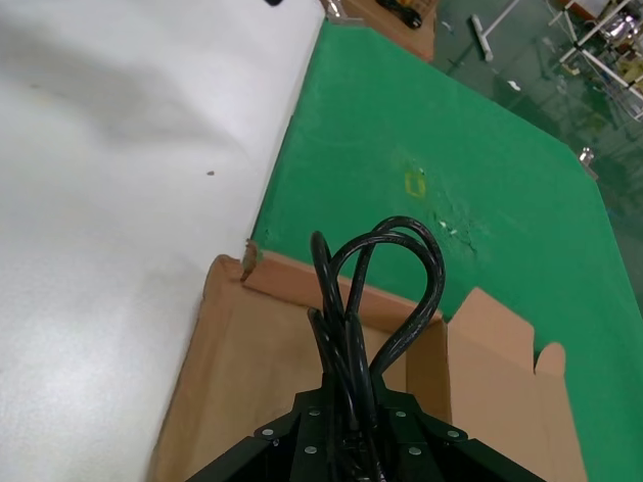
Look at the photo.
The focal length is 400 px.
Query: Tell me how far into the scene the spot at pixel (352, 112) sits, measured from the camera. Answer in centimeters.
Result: 52.9
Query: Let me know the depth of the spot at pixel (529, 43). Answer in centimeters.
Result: 349.8
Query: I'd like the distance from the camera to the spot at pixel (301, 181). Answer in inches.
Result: 16.9
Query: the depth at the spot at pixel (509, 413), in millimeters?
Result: 394
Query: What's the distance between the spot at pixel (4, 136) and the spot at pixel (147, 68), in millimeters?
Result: 157
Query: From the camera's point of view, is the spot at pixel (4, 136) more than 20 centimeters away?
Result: Yes
